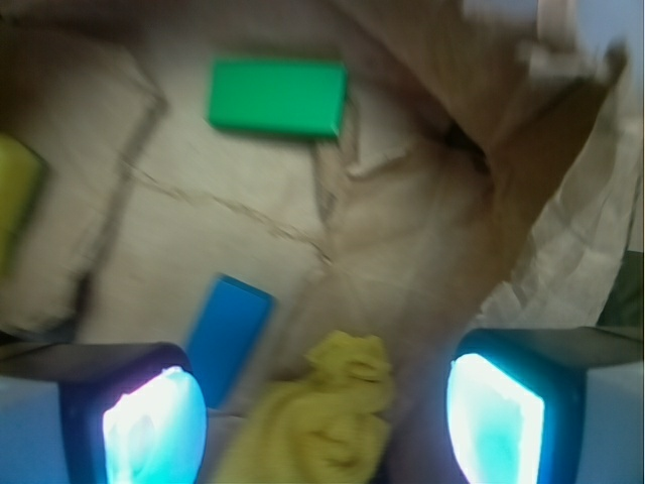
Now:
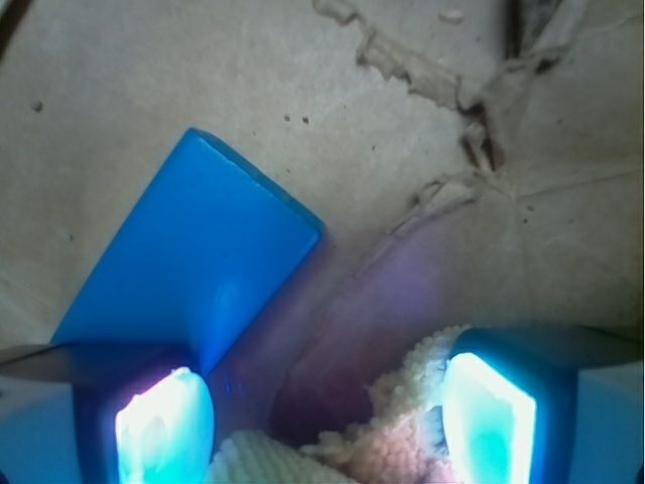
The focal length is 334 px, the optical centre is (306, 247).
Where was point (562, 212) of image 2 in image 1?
[361, 268]
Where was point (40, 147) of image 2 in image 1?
[143, 295]
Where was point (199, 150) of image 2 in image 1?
[224, 286]
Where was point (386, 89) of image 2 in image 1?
[284, 241]
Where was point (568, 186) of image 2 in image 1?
[359, 259]
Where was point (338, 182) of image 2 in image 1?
[275, 279]
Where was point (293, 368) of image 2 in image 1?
[278, 358]
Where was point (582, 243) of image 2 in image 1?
[372, 277]
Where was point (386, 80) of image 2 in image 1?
[283, 238]
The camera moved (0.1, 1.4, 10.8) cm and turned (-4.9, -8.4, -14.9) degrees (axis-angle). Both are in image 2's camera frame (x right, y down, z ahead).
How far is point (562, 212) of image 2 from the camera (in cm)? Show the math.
Same point in image 1: (361, 268)
Lens distortion: too large to triangulate
Depth ~ 6.3 cm
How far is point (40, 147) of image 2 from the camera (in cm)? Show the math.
Same point in image 1: (143, 295)
Lens distortion: too large to triangulate
Depth ~ 7.1 cm
